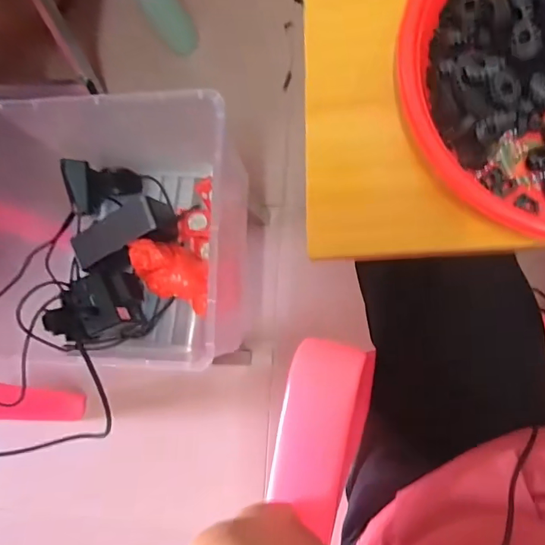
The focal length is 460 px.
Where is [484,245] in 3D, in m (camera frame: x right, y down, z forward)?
(0.147, -0.018, 0.307)

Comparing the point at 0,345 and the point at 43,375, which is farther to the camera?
the point at 43,375

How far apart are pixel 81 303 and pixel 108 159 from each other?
0.27 meters

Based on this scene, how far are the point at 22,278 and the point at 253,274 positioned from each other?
344 mm

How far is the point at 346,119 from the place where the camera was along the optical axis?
323mm

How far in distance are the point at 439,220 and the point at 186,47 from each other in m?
0.84

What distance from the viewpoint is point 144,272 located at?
0.63m

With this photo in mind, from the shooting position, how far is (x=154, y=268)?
2.035 ft

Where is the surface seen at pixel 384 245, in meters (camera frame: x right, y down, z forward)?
(0.081, -0.018, 0.328)

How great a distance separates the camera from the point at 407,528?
11.74 inches

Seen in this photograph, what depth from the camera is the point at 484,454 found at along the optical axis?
0.983 feet

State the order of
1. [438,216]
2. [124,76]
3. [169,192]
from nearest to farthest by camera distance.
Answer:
[438,216] → [169,192] → [124,76]

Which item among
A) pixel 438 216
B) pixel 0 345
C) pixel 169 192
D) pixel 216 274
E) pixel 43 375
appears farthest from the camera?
pixel 43 375

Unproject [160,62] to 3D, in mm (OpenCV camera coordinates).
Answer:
(-209, -407, 1048)

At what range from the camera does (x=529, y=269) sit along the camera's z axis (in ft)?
2.34

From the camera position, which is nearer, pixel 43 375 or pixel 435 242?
pixel 435 242

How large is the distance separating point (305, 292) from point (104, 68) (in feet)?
2.08

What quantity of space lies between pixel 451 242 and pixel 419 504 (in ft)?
0.62

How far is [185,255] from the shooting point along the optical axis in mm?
629

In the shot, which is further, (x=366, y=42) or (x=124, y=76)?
(x=124, y=76)

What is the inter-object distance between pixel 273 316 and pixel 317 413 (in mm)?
576

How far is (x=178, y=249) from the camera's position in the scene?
0.64 meters

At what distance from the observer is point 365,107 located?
0.32 meters
